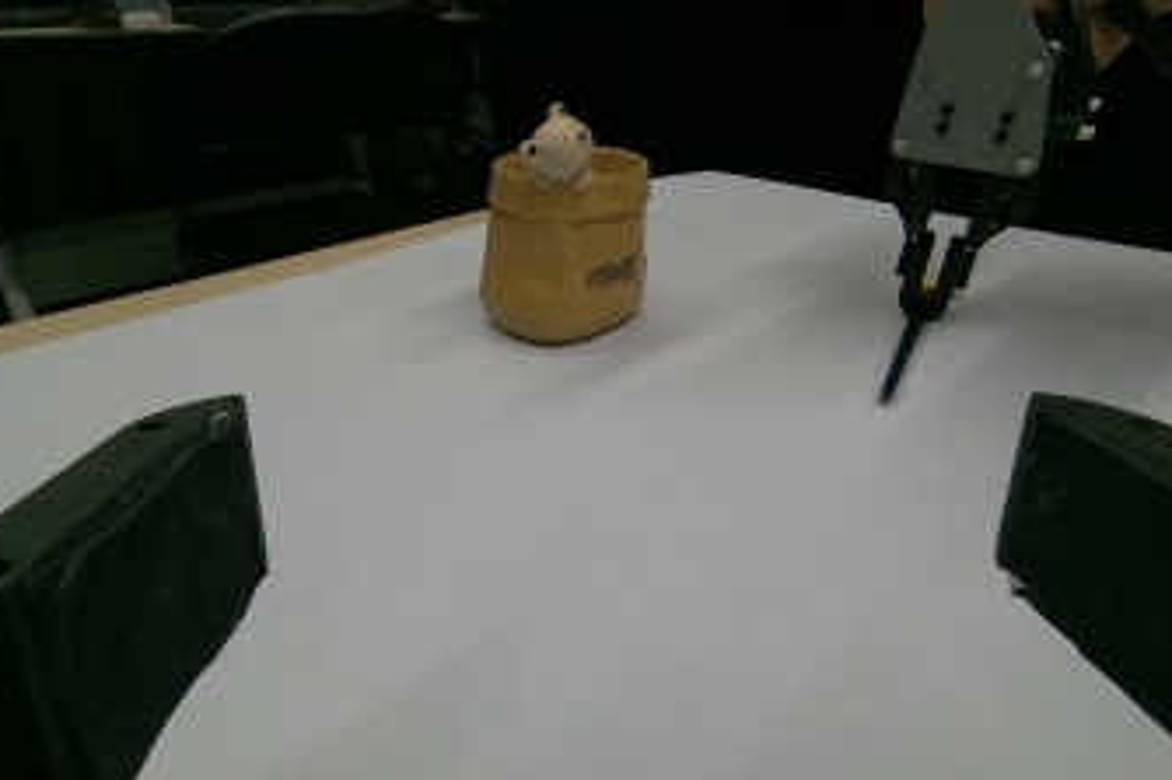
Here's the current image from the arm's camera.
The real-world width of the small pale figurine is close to 1 in.
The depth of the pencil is 14 in.
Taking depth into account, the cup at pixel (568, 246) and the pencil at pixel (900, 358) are 6 in apart.
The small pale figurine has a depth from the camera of 12 in.
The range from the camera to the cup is 13 in.
